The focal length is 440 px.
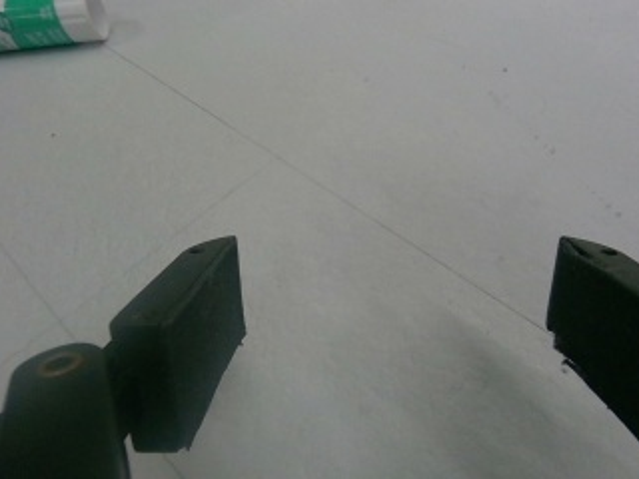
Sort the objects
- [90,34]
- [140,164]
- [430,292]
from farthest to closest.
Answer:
[90,34], [140,164], [430,292]

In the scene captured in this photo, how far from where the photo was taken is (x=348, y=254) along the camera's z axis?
5.77 inches

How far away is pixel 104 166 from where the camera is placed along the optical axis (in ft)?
0.60

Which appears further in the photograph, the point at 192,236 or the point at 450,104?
the point at 450,104

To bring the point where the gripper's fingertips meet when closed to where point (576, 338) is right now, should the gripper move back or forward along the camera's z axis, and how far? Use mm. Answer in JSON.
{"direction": "back", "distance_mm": 29}

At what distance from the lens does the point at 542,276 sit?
13.5 centimetres

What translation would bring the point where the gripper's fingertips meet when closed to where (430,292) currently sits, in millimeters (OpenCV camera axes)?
(17, 10, 24)

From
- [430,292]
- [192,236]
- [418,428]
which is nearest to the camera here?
[418,428]

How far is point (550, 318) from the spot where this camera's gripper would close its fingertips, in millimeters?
39

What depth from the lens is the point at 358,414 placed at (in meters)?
0.12

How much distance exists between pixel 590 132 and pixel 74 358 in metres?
0.19

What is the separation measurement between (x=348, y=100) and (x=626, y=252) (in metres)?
0.12

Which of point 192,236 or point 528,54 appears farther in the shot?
point 528,54

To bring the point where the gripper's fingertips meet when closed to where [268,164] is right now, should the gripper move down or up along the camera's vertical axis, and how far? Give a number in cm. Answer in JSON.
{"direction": "up", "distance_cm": 3.6}

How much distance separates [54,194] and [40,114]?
55 mm

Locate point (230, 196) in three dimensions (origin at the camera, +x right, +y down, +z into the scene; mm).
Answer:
(-33, -16, 166)

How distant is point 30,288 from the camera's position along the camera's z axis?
152 millimetres

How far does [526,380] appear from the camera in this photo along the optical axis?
0.384 ft

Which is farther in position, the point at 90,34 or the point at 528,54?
the point at 90,34

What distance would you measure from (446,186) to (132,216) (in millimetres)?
116

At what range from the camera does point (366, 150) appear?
17.4cm

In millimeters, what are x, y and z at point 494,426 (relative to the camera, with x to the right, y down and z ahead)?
(47, 50, 112)

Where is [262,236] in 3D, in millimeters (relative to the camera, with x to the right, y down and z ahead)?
(-19, -1, 154)

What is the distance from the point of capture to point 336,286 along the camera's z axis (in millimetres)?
140

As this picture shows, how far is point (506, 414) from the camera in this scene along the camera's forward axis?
11.3 centimetres

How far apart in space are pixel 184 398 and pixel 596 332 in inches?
2.90

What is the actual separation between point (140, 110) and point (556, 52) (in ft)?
0.65
